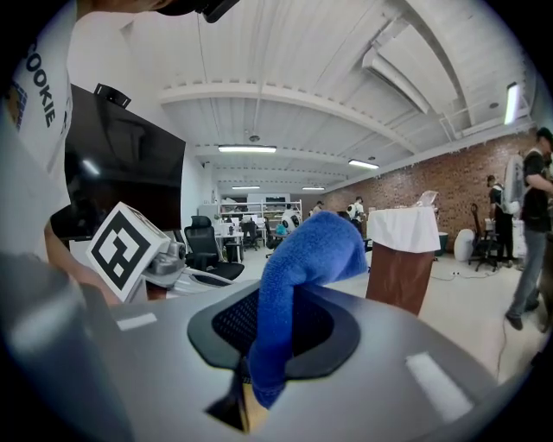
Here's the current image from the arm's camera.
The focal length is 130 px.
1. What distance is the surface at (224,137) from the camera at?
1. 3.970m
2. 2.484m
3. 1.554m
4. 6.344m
2.
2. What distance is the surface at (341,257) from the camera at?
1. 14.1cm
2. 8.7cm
2.
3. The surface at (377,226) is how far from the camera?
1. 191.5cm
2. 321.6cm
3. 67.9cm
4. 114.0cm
3.
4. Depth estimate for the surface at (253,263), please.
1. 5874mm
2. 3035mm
2.
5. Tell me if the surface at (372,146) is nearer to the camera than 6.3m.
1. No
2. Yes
2.
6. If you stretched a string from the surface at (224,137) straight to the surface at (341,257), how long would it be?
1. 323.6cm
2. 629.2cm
1.
